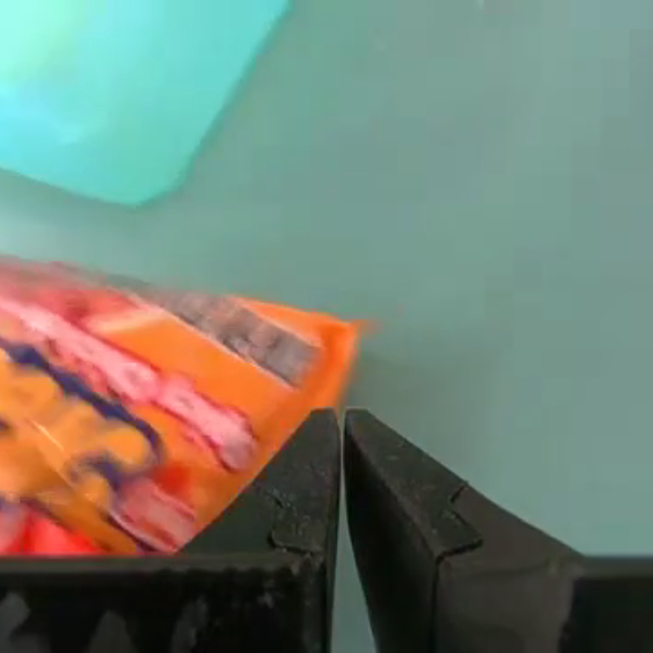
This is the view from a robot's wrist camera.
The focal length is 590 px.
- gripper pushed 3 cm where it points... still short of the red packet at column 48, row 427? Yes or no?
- no
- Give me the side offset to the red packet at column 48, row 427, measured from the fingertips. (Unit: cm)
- 6.1 cm left
